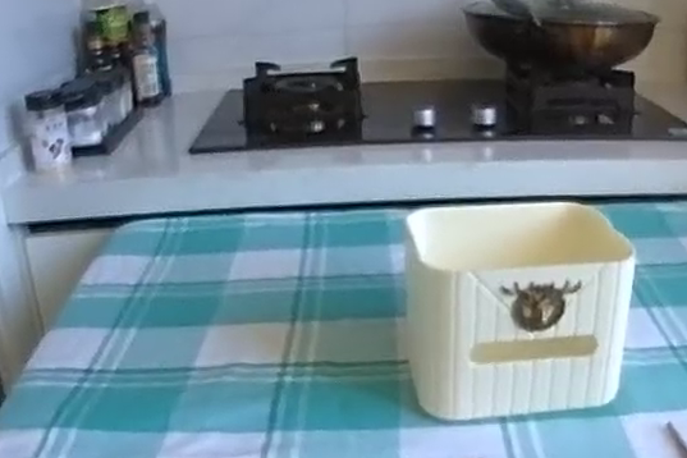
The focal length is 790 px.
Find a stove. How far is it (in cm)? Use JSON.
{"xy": [280, 110], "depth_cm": 117.0}
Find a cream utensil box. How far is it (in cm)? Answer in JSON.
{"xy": [514, 296], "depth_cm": 54.1}
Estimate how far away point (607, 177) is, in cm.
99.0
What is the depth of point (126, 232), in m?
0.95
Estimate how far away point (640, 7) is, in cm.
144.2
